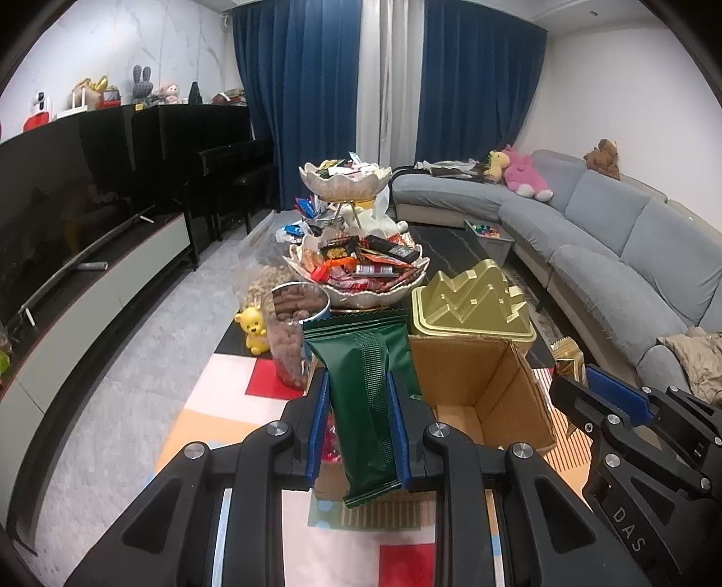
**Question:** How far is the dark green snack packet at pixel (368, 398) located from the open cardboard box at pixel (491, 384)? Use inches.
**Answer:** Looks like 11.4 inches.

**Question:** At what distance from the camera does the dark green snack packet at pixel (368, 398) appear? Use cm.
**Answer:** I'd say 12.1 centimetres.

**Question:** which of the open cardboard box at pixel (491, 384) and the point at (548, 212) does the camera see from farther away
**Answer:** The point at (548, 212), I'd say.

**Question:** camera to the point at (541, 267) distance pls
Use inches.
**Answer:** Close to 48.6 inches.

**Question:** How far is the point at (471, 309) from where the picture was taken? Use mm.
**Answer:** Looks like 381 millimetres.

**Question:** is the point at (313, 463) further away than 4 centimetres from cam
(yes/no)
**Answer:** yes

